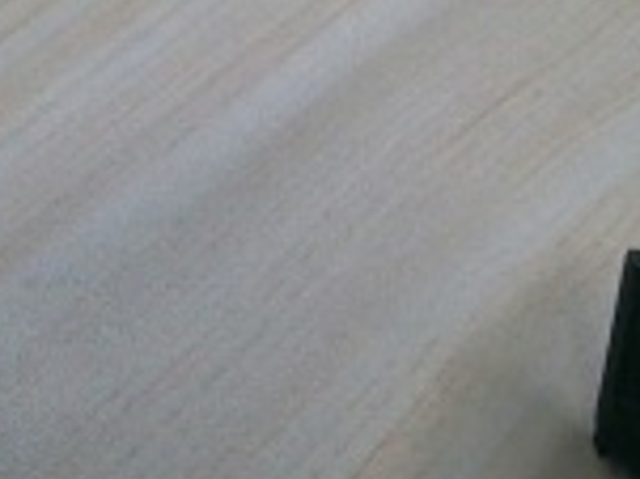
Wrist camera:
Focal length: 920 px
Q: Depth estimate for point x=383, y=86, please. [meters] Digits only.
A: 0.135
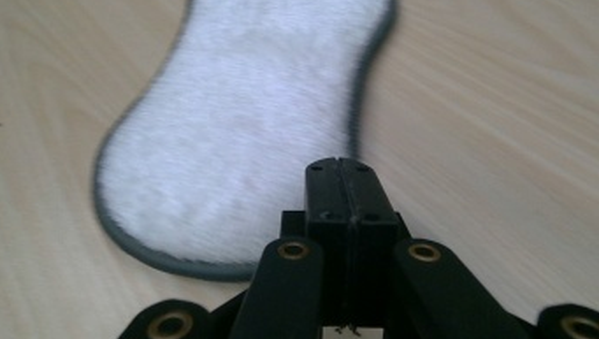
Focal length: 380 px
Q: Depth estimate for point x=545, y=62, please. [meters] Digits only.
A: 0.160
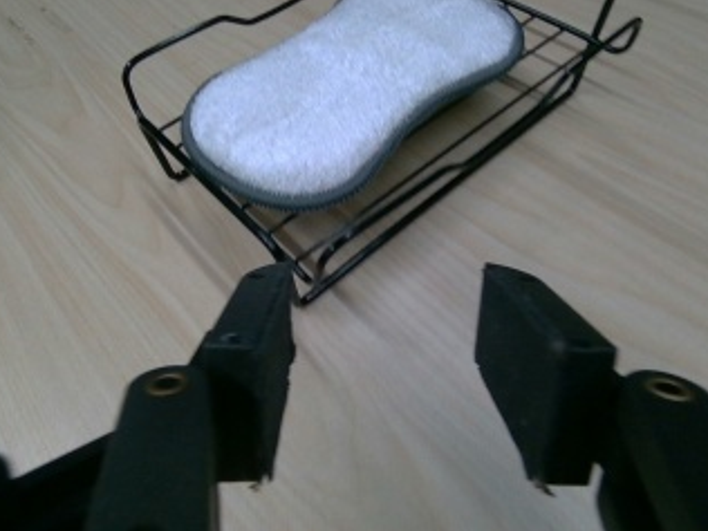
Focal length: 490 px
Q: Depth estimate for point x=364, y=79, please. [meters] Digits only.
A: 0.205
